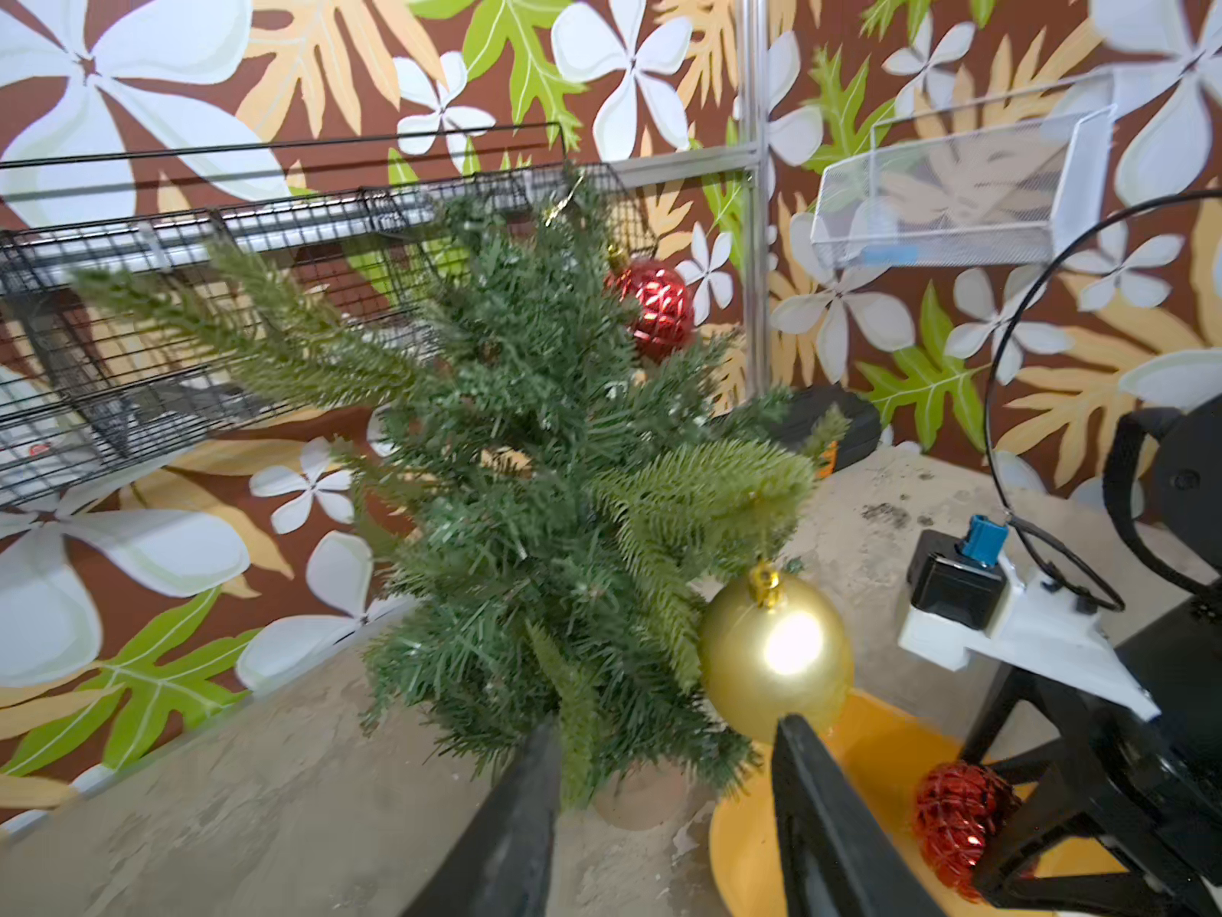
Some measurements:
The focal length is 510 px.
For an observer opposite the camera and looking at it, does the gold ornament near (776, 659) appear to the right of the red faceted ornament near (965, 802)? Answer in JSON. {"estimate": "yes"}
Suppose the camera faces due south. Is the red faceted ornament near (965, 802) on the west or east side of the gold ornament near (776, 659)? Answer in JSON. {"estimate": "west"}
